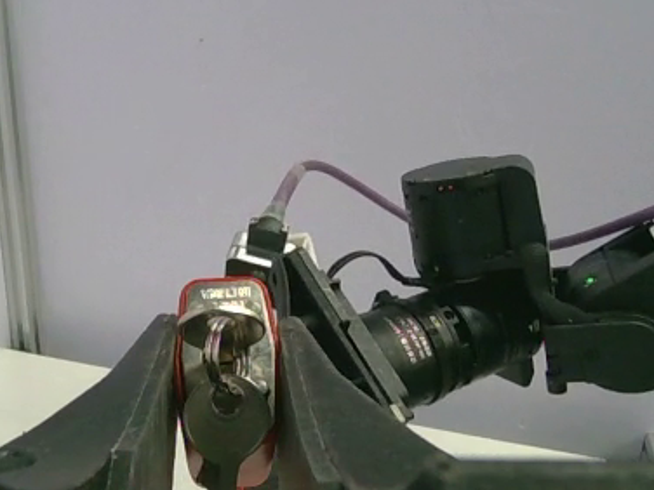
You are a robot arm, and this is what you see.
As for the surface at (124, 278) and the surface at (282, 412), the farther away is the surface at (124, 278).
From the lens, the surface at (180, 198) is about 75 centimetres away.
Of the surface at (364, 25) and the surface at (336, 461), the more distant from the viewpoint is the surface at (364, 25).
Looking through the camera, the surface at (613, 183) is about 65 centimetres away.
The 3D distance between the surface at (613, 183) and the surface at (336, 461) comes to 64 centimetres.
From where the picture was taken, the surface at (127, 459) is about 7 centimetres away.
